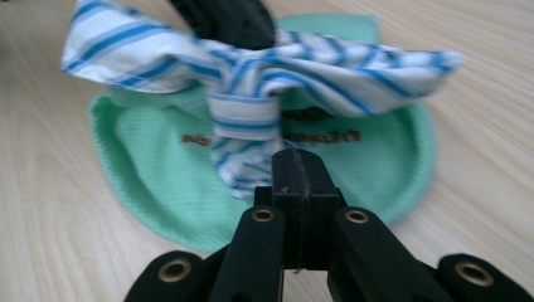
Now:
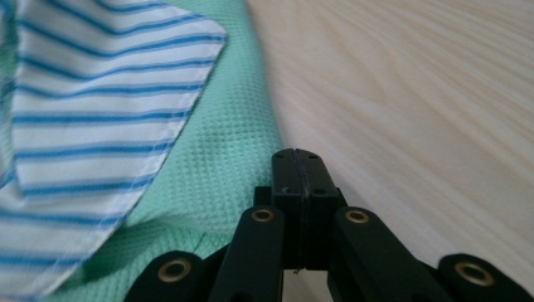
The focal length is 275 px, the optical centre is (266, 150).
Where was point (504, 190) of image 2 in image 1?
out of view
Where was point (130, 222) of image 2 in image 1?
hidden
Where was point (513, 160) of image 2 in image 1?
out of view
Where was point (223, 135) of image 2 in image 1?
hidden
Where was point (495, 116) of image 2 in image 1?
out of view
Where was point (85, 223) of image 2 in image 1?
hidden
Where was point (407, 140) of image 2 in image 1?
[460, 184]
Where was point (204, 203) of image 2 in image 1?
hidden
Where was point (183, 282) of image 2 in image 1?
on the gripper
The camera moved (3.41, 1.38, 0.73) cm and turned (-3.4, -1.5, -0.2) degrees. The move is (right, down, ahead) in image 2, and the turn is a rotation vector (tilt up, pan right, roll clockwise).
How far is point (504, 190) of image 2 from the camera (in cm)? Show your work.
In image 1: out of view, so can't triangulate
Depth by eye ≈ 10.9 cm
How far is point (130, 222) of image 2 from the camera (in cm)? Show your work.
In image 1: hidden, so can't triangulate
Depth by eye ≈ 9.5 cm
